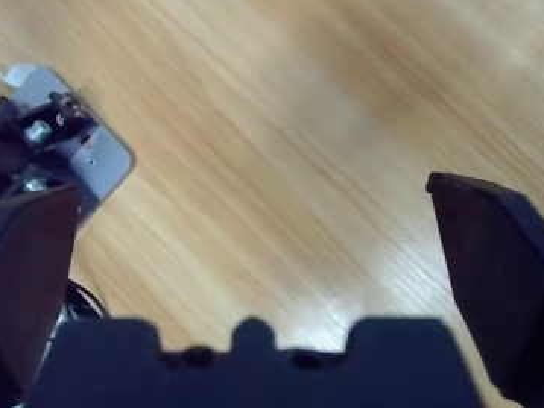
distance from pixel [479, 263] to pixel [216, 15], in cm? About 28.0 cm
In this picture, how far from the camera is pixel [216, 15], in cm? About 32.5 cm
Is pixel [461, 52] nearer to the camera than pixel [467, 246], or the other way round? Pixel [467, 246]
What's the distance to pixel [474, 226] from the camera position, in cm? About 10.5 cm
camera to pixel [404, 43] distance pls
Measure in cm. About 30.1 cm
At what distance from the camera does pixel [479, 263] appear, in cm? About 10.3 cm
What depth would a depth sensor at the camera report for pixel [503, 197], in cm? About 9.8 cm
